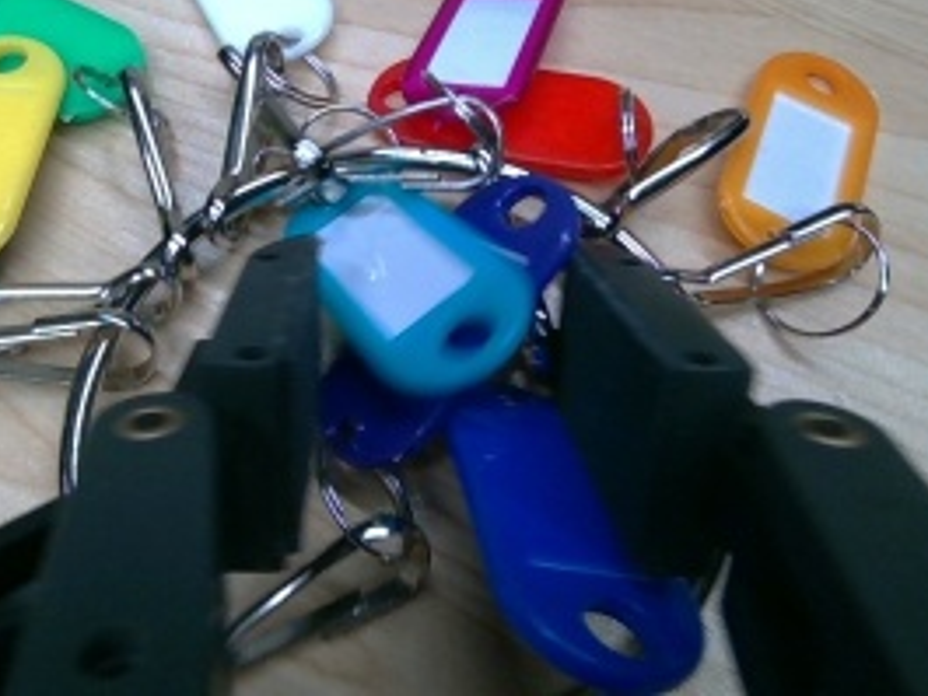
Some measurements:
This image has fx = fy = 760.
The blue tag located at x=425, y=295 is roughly 0.02 metres across.
